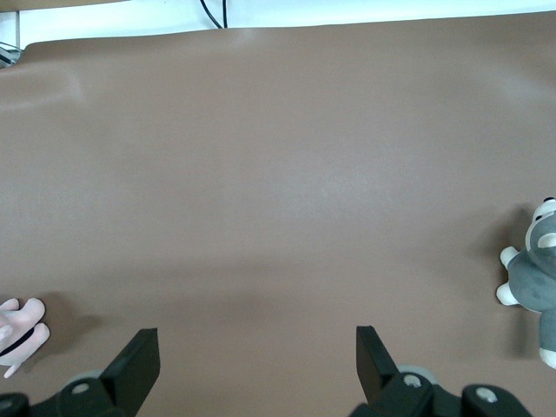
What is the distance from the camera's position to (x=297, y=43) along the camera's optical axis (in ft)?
2.21

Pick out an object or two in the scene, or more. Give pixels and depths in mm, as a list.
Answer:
- dog plush (18, 334): 604 mm

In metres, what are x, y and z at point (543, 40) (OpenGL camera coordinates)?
(0.520, 0.335, -0.660)

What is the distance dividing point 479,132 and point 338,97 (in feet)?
0.94

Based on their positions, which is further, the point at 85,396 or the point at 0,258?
the point at 0,258

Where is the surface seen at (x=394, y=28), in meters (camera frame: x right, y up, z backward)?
(0.230, 0.364, -0.668)

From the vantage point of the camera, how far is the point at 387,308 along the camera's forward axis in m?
0.66

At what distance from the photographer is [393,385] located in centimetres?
10.4

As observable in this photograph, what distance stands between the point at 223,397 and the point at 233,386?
0.03 meters

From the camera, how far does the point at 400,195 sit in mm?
660

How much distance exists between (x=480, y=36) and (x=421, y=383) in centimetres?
77.4

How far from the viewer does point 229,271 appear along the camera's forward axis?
66.3 cm

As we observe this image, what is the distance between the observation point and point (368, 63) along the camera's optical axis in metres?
0.67

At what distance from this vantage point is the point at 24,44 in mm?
687

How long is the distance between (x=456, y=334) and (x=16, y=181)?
92.9 cm

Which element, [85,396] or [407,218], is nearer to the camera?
[85,396]

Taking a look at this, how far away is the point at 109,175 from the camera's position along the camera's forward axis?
0.67m
